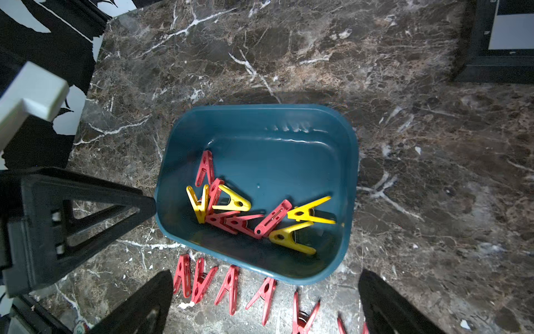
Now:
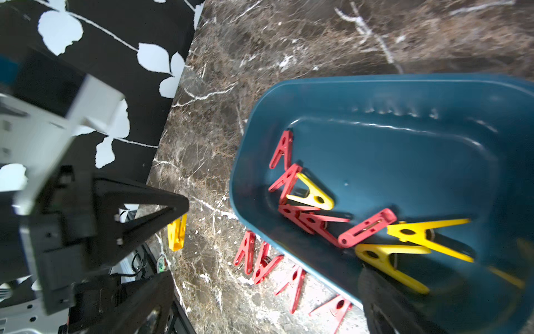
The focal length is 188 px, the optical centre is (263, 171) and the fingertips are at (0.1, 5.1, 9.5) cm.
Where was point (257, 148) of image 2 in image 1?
[178, 171]
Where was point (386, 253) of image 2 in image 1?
[288, 232]
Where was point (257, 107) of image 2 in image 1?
[174, 132]
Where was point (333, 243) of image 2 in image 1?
[253, 235]
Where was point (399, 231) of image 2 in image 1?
[294, 214]
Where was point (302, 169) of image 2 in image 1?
[224, 182]
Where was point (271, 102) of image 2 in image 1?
[186, 127]
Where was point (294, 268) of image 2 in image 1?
[227, 273]
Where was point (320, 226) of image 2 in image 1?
[242, 225]
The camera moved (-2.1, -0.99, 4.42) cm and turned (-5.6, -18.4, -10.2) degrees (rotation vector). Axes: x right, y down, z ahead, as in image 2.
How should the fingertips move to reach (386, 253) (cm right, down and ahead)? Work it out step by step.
In image 1: (288, 232)
Lens distortion: small
Without the rotation = (288, 232) rotated by (5.6, 18.4, 10.2) degrees = (342, 226)
Parallax in x = 342 - 386 = -44 px
Pixels from centre = 342 - 263 = 79 px
Depth = (focal length * move right - pixels from centre * move ahead) / parallax = (188 * (-2.1) - 79 * 4.42) / (-44) = (-394.8 - 349.18) / (-44) = -743.98 / (-44) = 16.9 cm
Right of the camera: about 11.1 cm
Down from the camera: about 6.9 cm
From the fingertips = (right, down, depth) - fingertips = (11.1, 6.9, 16.9) - (0.1, 5.1, 9.5) = (11.0, 1.8, 7.4) cm
Between the fingers? no
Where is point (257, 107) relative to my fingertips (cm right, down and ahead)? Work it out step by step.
In image 1: (174, 132)
Lens distortion: small
Without the rotation = (174, 132) rotated by (5.6, 18.4, 10.2) degrees = (248, 107)
Parallax in x = 248 - 257 = -9 px, too small to triangulate
Estimated depth: about 23.8 cm
Right of the camera: about -0.8 cm
Down from the camera: about -7.6 cm
From the fingertips = (right, down, depth) - fingertips = (-0.8, -7.6, 23.8) - (0.1, 5.1, 9.5) = (-0.9, -12.7, 14.3) cm
Between the fingers? no
